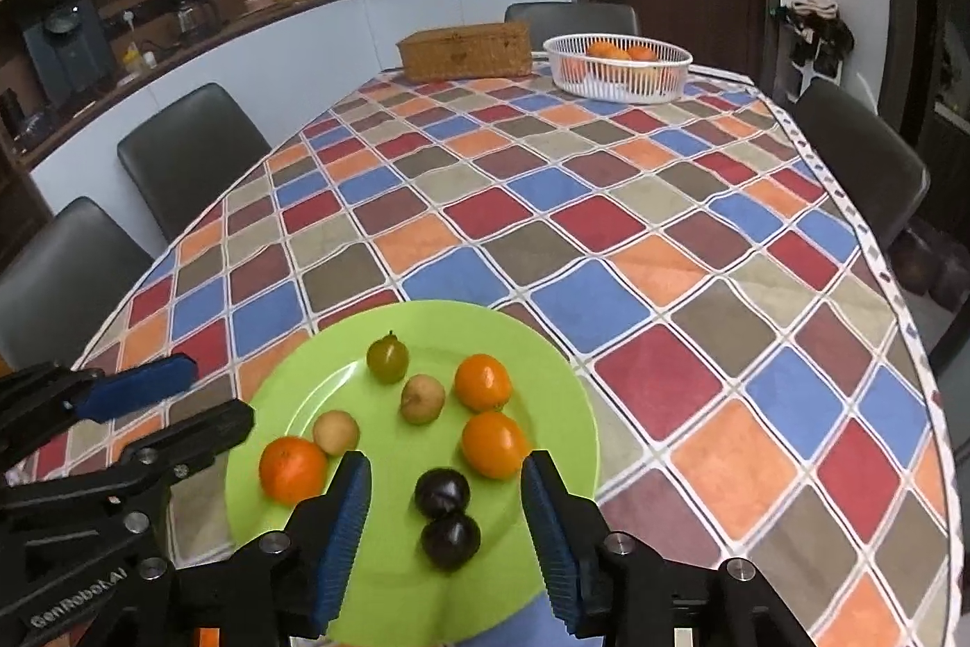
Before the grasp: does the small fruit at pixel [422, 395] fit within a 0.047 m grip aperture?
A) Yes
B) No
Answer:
A
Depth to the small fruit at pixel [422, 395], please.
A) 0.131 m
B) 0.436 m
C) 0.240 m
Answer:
C
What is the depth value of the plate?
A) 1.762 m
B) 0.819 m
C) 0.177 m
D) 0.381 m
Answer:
C
